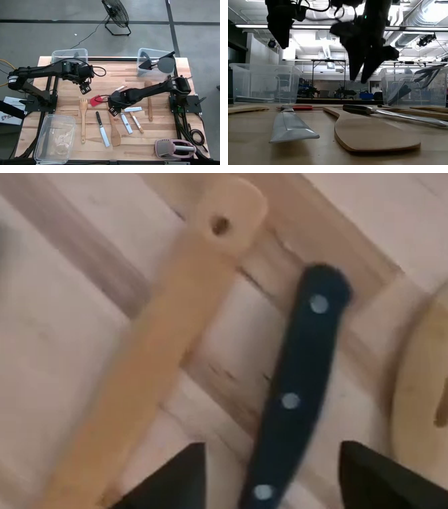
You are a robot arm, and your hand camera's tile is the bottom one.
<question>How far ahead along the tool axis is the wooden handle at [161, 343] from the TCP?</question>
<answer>~2.9 in.</answer>
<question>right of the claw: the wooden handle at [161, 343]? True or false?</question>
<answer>False.</answer>
